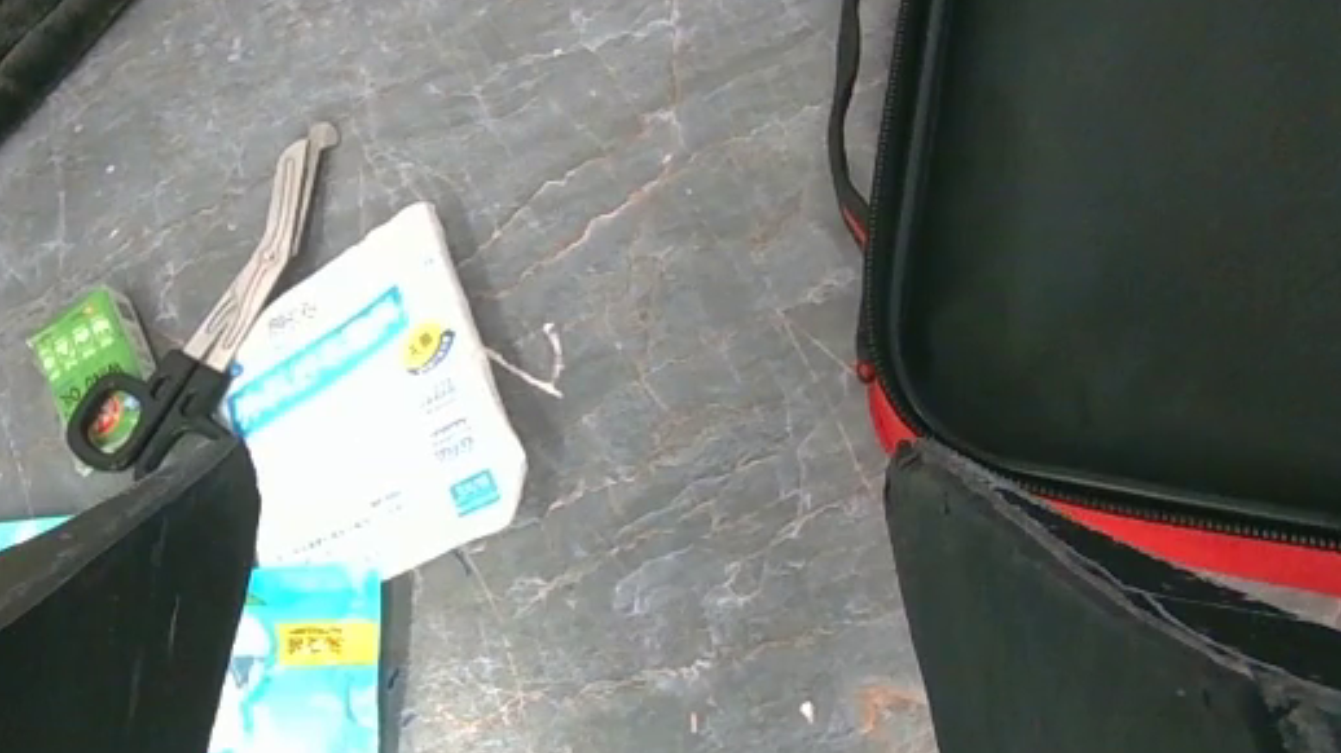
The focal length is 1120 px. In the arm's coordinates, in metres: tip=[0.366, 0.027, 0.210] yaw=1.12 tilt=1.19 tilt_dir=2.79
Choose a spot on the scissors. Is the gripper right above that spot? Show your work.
Scissors: at (169, 404)
Spot straight below the gripper: (738, 581)
Gap right in the image: about -0.184 m
Gap up in the image: about 0.060 m
Image right, in the arm's axes = (cos(yaw), sin(yaw)) = (cos(1.12), sin(1.12)) = (0.436, 0.900)
Image up, in the arm's axes = (-sin(yaw), cos(yaw)) = (-0.900, 0.436)
Move = gap right * image right + gap up * image up = -0.184 * (0.436, 0.900) + 0.060 * (-0.900, 0.436) = (-0.134, -0.139) m
New position = tip + move = (0.366, 0.027) + (-0.134, -0.139) = (0.232, -0.112) m
Length of the move = sqrt((-0.134)^2 + (-0.139)^2) = 0.193 m
Lined up (within 0.02 m)? 0.193 >= 0.02, so no
